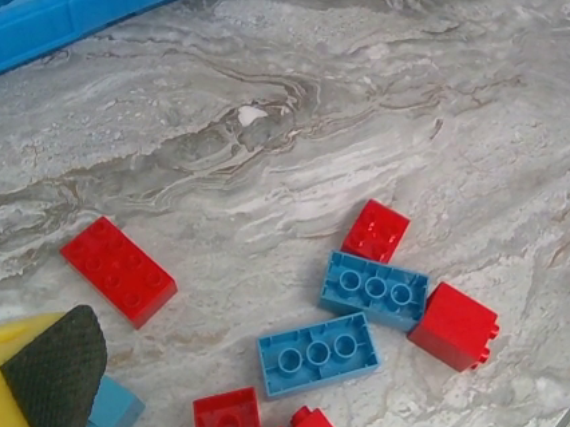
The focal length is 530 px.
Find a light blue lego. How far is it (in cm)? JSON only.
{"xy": [117, 408], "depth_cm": 25.3}
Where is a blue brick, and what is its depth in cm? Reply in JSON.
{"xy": [319, 355], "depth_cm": 29.6}
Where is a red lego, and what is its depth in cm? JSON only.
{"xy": [134, 284], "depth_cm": 30.0}
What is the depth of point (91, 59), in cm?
41.3
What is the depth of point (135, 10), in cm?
42.0
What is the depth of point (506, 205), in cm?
39.3
